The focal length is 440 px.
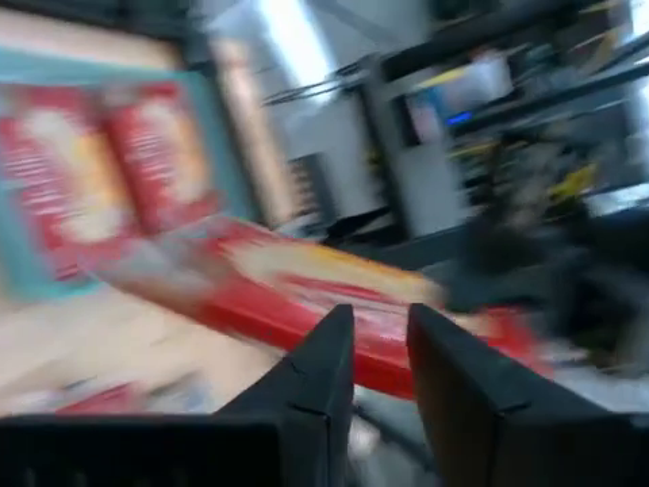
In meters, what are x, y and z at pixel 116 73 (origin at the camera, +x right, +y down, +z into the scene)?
(-0.187, -0.153, 0.402)

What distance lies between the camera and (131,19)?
0.495 meters

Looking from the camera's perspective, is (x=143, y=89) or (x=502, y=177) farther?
(x=143, y=89)

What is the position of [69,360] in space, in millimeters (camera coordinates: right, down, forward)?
(-217, 100, 378)

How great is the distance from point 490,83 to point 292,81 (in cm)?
60.4

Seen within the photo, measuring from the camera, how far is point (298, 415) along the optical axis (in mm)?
55

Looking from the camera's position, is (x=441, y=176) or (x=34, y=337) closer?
(x=34, y=337)

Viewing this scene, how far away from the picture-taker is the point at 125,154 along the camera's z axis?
39.8 cm

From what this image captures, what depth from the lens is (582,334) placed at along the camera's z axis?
0.803ft

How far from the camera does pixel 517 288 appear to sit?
225mm

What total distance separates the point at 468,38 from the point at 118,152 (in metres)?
0.710

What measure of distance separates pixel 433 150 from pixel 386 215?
0.781 feet

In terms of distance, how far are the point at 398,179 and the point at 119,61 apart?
0.547 metres

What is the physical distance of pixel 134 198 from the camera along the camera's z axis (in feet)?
1.311

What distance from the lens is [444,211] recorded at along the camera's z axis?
1046 mm

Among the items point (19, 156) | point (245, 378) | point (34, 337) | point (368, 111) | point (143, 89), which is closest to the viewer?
point (19, 156)

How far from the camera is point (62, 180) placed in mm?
340

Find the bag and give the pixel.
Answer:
(311, 290)
